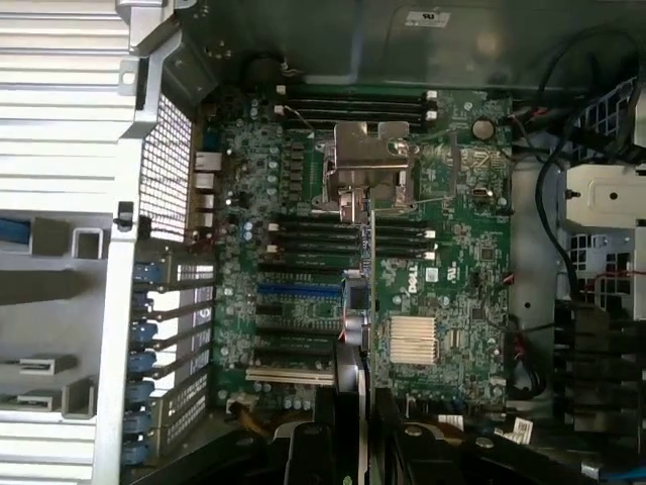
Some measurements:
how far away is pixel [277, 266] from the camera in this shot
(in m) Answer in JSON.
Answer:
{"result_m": 0.391}
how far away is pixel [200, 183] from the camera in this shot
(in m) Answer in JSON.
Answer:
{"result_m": 0.369}
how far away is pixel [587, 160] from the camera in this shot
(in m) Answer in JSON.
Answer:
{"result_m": 0.354}
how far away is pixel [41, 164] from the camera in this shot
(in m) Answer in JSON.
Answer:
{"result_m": 0.433}
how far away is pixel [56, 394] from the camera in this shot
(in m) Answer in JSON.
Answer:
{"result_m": 0.393}
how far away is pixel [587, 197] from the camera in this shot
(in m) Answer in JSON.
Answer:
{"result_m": 0.327}
